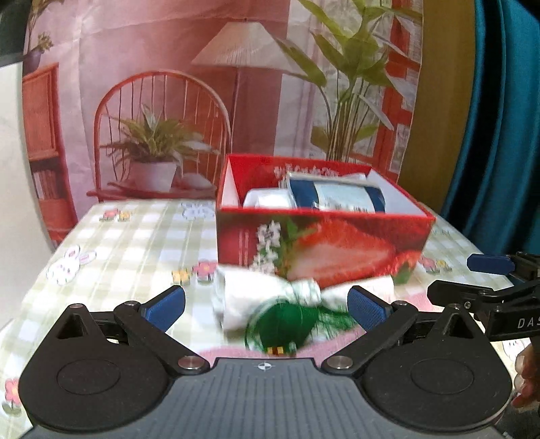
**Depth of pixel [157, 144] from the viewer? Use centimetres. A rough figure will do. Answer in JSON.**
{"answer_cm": 60}

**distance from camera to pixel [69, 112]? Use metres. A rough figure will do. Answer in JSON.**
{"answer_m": 0.51}

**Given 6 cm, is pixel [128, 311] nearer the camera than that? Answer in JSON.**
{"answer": false}

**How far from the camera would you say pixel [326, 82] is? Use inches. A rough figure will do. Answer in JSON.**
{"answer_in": 21}

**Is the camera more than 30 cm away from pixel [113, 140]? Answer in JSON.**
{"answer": true}

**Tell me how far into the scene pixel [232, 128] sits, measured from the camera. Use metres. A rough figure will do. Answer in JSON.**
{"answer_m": 0.60}

